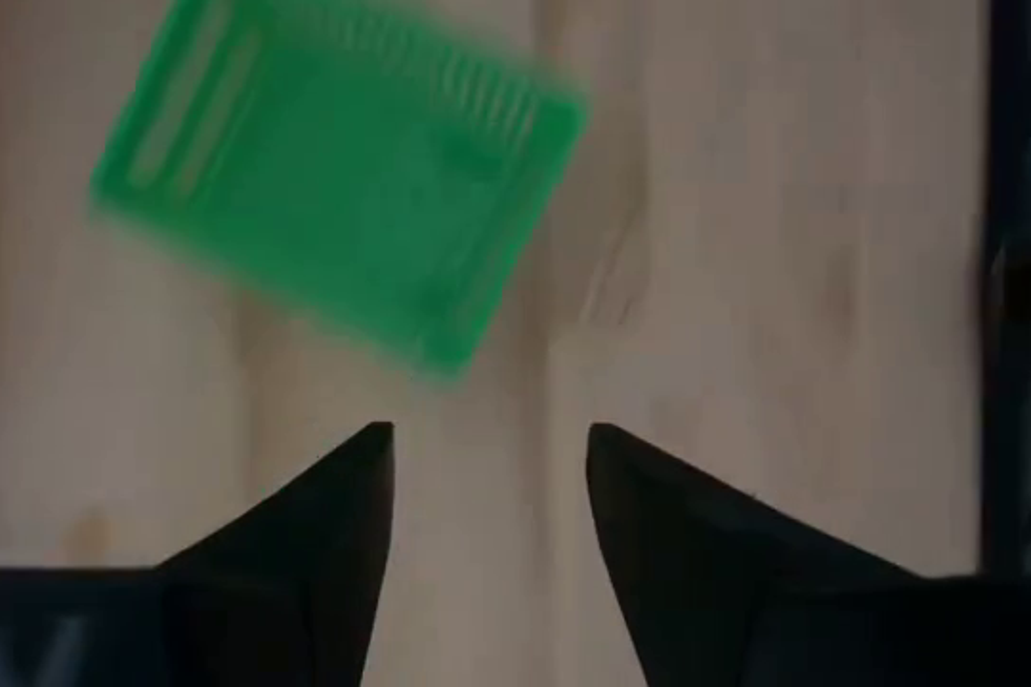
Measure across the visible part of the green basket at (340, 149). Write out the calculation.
Real span ~ 18.4 cm
Opposite edges: (149, 61), (524, 241)
Span in pixels = sqrt((524 - 149)**2 + (241 - 61)**2) = 416 px
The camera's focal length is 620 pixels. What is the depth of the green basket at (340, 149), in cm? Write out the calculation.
Depth = focal length * real span / span in pixels = 620 * 18.4 / 416 = 27.4 cm
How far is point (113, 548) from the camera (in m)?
0.277
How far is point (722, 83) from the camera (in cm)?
27.5
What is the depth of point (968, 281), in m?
0.278
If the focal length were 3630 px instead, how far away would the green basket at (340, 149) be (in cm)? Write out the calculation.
Depth = focal length * real span / span in pixels = 3630 * 18.4 / 416 = 160.6 cm
